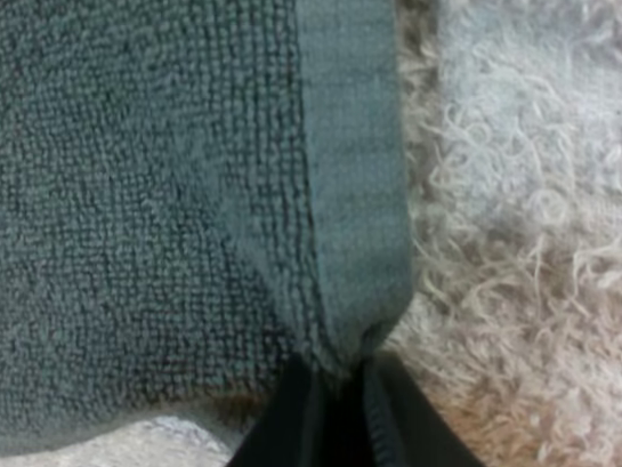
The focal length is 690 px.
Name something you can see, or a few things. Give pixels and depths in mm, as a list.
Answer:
- hem [349,226]: 112 mm

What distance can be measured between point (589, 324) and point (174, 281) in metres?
0.073

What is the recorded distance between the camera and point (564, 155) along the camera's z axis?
10.9 cm

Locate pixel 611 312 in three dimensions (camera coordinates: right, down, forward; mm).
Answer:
(49, 13, 114)

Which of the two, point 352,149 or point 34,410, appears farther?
point 34,410

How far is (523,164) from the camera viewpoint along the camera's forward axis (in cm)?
11.1

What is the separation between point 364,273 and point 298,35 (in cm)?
3.9

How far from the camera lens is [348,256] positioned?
0.369 ft

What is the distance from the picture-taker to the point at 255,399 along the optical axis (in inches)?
5.05

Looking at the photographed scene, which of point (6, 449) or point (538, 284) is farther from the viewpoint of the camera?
point (6, 449)

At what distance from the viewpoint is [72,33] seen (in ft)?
0.406

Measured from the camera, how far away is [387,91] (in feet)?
0.364

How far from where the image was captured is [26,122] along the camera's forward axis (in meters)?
0.131

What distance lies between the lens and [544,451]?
0.406 ft

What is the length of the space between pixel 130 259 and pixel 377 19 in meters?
0.062

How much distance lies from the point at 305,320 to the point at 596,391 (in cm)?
5.1

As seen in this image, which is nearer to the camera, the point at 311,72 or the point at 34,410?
the point at 311,72

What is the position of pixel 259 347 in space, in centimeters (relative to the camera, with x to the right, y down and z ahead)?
(-0.9, 2.0, 12.4)
